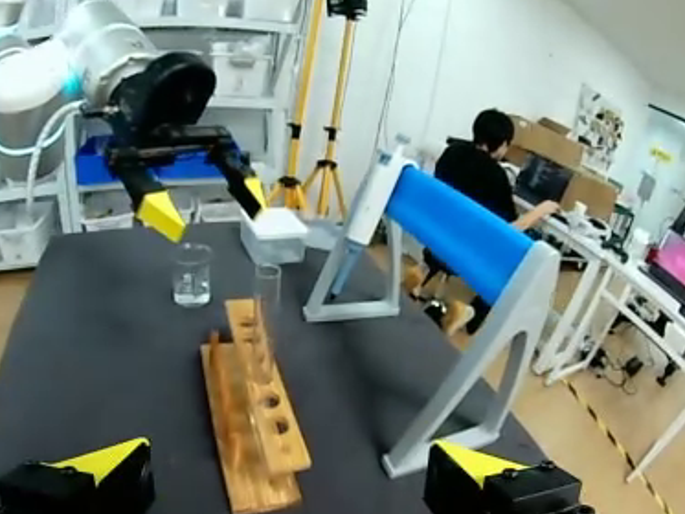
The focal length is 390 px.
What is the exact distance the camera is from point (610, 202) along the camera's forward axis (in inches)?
117.82

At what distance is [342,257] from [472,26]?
10.004 ft

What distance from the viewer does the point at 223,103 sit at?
5.814 ft

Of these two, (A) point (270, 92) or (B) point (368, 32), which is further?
(B) point (368, 32)

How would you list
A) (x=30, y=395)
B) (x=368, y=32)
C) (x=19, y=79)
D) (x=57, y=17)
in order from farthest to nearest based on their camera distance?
(x=368, y=32), (x=57, y=17), (x=30, y=395), (x=19, y=79)

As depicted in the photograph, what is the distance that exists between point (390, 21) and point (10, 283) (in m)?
2.95

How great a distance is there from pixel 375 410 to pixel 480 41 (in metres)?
3.22

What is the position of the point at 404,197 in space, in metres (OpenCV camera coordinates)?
(0.076, -0.073, 0.462)

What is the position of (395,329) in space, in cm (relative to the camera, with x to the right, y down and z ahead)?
(8.8, 11.6, 61.9)

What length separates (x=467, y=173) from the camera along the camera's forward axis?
1.68m

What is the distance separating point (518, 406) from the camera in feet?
5.22

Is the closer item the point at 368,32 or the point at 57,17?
the point at 57,17

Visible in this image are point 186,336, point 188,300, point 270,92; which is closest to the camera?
point 186,336

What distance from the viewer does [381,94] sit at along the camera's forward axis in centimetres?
261.7

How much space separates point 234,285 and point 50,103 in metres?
0.42

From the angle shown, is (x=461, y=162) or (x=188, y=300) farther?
(x=461, y=162)

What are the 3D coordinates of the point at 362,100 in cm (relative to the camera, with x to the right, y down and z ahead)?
(16.4, -111.0, 258.4)

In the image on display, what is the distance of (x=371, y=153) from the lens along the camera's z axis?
280.9 centimetres

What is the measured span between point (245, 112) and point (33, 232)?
1.47m

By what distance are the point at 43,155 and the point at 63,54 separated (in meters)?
0.13

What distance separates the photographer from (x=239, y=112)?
232.4 cm

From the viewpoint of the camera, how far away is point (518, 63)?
9.691ft

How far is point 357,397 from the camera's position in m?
0.47
